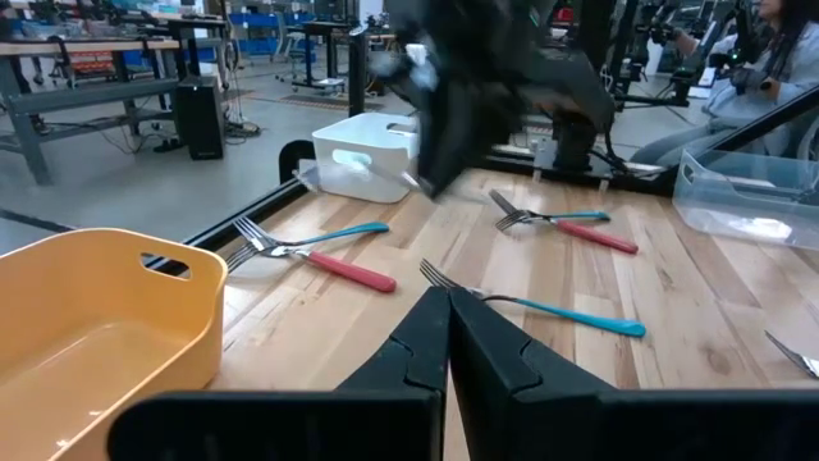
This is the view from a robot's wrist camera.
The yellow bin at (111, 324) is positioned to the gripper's left.
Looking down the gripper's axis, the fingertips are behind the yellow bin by 17 centimeters.
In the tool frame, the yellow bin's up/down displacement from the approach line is 11 centimeters down.
